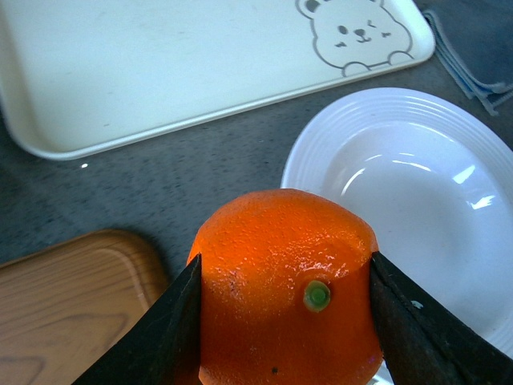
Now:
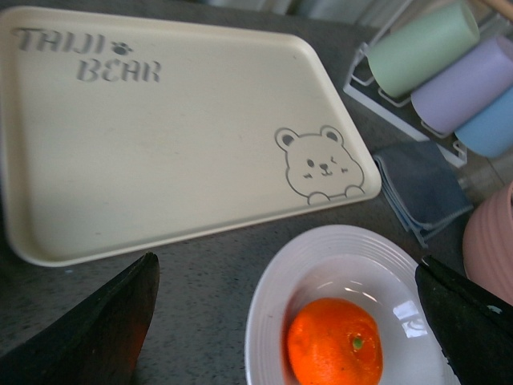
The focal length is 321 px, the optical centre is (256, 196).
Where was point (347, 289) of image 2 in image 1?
[396, 161]
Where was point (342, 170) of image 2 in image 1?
[383, 34]
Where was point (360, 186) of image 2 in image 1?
[407, 51]
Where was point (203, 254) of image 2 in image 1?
[225, 139]
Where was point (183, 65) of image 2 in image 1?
out of view
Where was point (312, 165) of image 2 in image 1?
[345, 32]
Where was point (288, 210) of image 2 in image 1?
[319, 84]
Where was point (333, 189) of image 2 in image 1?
[374, 57]
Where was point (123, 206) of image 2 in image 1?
[130, 95]
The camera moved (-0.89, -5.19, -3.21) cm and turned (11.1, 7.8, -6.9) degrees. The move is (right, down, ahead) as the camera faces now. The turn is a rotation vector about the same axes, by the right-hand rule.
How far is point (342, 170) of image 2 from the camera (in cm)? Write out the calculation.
Match in image 1: (383, 34)
Lens distortion: small
Corrected for the turn = (383, 34) rotated by (-11.1, -7.8, 6.9) degrees = (341, 123)
Parallax in y = 123 - 170 = -47 px
Pixels from centre = 123 - 196 = -73 px
Depth = (focal length * move down - pixels from centre * move ahead) / parallax = (321 * (-5.19) - (-73) * (-3.21)) / (-47) = (-1665.99 - 234.33) / (-47) = -1900.32 / (-47) = 40.4 cm
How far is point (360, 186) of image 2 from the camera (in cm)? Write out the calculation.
Match in image 1: (407, 51)
Lens distortion: small
Corrected for the turn = (407, 51) rotated by (-11.1, -7.8, 6.9) degrees = (360, 140)
Parallax in y = 140 - 186 = -46 px
Pixels from centre = 140 - 196 = -56 px
Depth = (focal length * move down - pixels from centre * move ahead) / parallax = (321 * (-5.19) - (-56) * (-3.21)) / (-46) = (-1665.99 - 179.76) / (-46) = -1845.75 / (-46) = 40.1 cm
